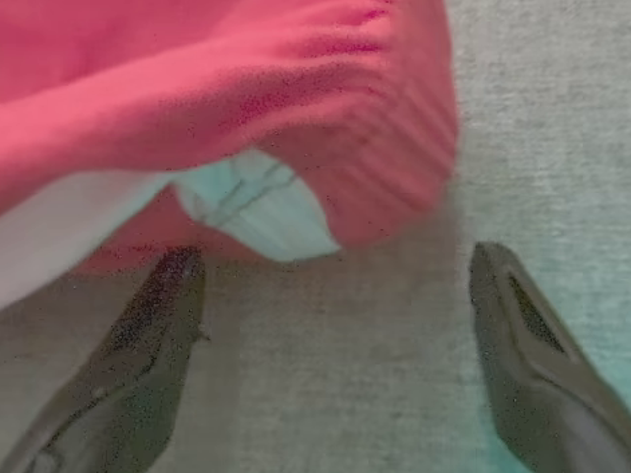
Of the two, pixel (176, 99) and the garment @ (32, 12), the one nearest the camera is pixel (176, 99).
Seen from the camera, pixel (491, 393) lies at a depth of 88mm.
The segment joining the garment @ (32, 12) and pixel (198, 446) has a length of 76mm.
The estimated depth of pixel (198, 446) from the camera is 104mm.
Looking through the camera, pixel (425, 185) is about 95mm away.
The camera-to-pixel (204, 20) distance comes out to 104mm.
